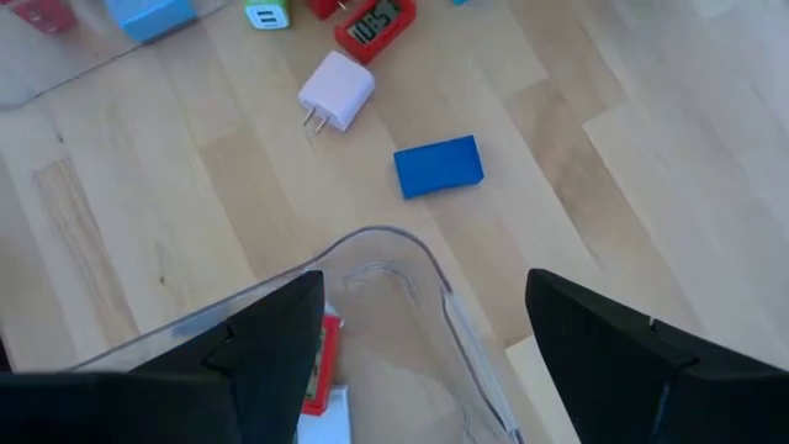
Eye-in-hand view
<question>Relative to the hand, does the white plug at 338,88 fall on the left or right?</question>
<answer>Left</answer>
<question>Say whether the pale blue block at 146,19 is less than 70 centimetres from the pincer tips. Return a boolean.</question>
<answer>True</answer>
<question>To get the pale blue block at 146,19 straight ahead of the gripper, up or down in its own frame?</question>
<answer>Up</answer>
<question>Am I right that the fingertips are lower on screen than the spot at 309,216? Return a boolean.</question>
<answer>True</answer>
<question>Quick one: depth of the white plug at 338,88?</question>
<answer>30.0 centimetres</answer>
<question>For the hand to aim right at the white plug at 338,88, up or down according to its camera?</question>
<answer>Up</answer>
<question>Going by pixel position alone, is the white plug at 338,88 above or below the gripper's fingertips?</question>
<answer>Above</answer>
